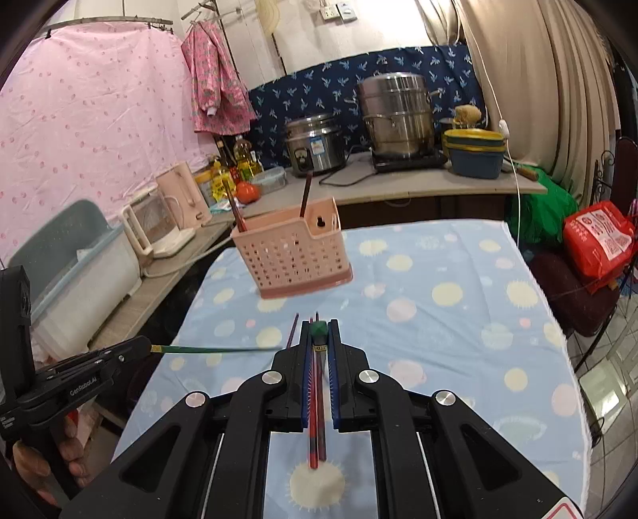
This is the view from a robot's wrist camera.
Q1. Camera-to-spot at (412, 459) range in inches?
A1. 1.6

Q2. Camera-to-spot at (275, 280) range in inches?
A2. 18.0

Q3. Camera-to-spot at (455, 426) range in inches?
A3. 1.9

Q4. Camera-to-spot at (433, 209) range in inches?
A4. 31.3

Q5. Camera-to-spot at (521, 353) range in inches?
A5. 9.2

